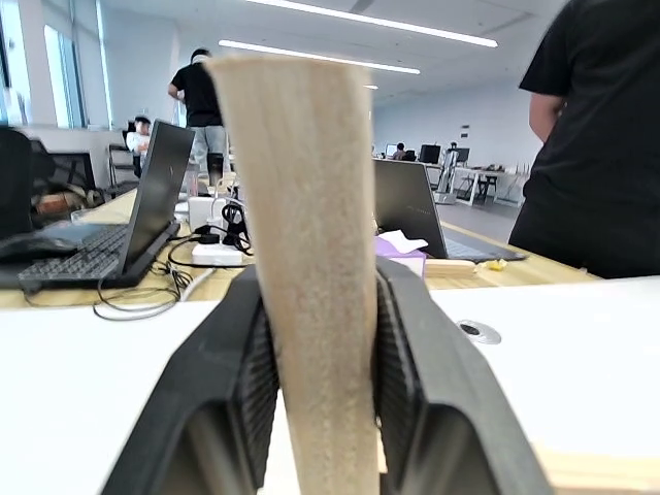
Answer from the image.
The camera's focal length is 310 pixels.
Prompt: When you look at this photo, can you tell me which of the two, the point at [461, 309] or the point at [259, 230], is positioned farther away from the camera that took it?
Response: The point at [461, 309].

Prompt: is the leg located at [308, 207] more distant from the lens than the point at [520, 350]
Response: No.

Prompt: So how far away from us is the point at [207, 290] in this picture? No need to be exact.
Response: About 468 millimetres.

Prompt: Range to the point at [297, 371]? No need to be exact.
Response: About 69 millimetres.

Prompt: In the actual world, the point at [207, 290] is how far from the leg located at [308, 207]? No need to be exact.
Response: About 451 millimetres.

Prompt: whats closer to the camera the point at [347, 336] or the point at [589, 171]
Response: The point at [347, 336].

